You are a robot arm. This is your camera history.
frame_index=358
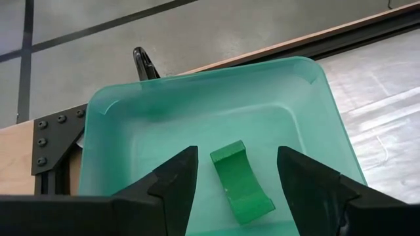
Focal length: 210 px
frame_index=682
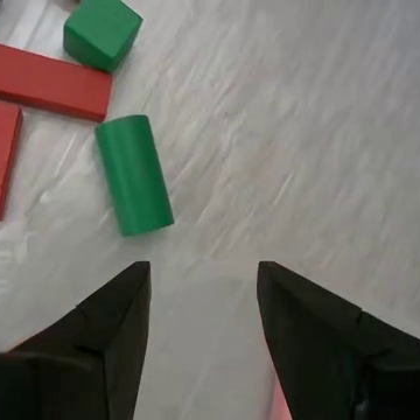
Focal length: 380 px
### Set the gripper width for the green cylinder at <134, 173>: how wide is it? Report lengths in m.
Around 0.029 metres across.

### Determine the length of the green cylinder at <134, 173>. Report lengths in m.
Around 0.061 metres long.

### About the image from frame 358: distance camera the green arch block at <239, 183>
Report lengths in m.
Around 0.181 metres.

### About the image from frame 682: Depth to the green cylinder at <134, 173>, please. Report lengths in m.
I'd estimate 0.197 metres.

